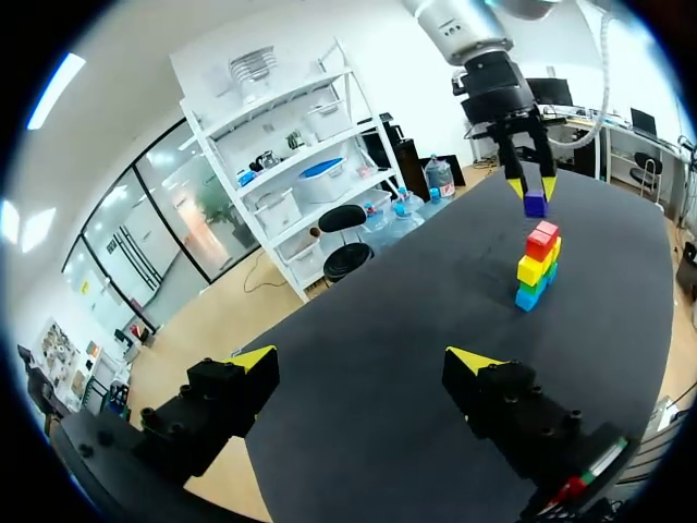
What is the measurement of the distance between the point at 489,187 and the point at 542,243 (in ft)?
1.56

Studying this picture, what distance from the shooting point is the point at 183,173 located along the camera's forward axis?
2117 mm

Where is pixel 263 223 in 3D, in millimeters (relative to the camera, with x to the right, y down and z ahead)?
(-634, -281, 1401)

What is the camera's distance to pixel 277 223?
4.646 ft

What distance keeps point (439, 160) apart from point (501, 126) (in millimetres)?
2009

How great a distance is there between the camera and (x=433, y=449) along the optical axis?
203 mm

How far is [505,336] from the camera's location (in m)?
0.28

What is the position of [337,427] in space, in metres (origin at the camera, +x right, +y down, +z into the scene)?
(-0.032, 0.232, 0.270)

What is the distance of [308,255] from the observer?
1.60 meters

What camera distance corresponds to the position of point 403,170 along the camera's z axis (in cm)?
183.7

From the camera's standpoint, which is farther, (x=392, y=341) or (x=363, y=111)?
(x=363, y=111)

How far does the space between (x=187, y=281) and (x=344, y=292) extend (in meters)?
3.35

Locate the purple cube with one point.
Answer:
(535, 202)

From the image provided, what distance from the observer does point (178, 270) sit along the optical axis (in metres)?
2.58

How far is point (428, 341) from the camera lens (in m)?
0.33

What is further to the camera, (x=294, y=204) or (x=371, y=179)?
(x=371, y=179)

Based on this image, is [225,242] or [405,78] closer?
[405,78]

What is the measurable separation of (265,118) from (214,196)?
1.58 metres
